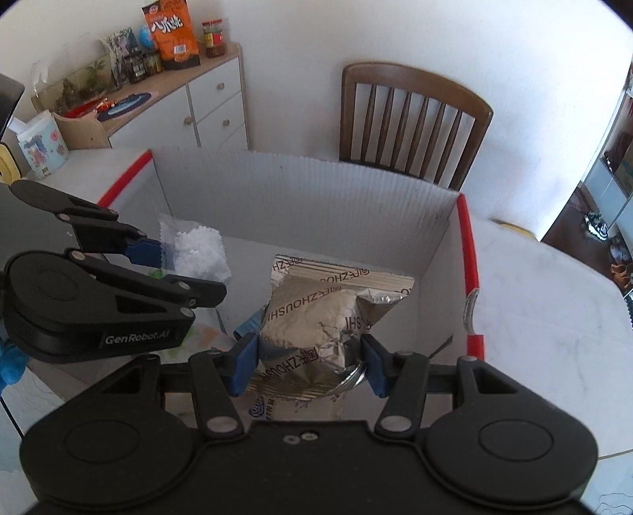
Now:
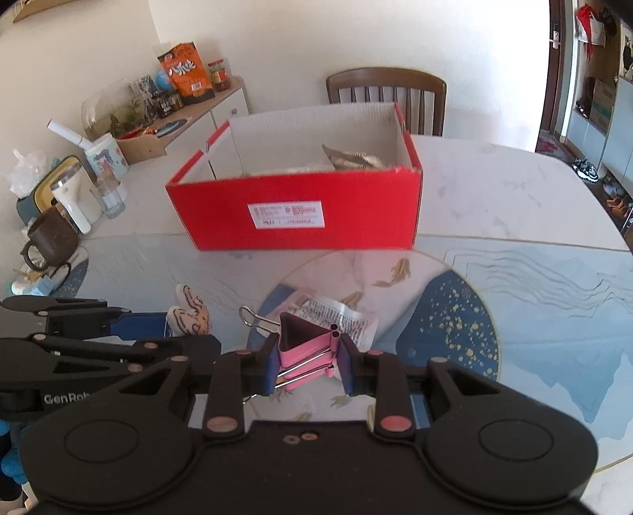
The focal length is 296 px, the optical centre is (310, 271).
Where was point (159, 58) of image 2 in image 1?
[143, 9]
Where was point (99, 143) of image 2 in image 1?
[32, 125]
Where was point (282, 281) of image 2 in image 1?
hidden
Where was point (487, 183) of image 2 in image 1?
[537, 343]
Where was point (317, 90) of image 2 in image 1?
[330, 78]
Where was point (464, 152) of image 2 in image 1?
[518, 266]
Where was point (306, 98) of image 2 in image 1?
[314, 84]
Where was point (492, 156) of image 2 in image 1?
[550, 278]
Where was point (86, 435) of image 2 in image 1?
on the gripper
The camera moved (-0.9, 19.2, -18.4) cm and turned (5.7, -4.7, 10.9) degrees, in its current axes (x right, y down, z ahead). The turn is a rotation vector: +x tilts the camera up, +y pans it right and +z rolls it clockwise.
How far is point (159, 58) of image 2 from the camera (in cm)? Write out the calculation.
Same point in image 1: (143, 9)
Lens distortion: too large to triangulate
Depth by eye ≈ 81.2 cm
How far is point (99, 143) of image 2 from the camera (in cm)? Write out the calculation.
Same point in image 1: (32, 125)
Lens distortion: too large to triangulate
Depth by eye ≈ 58.0 cm
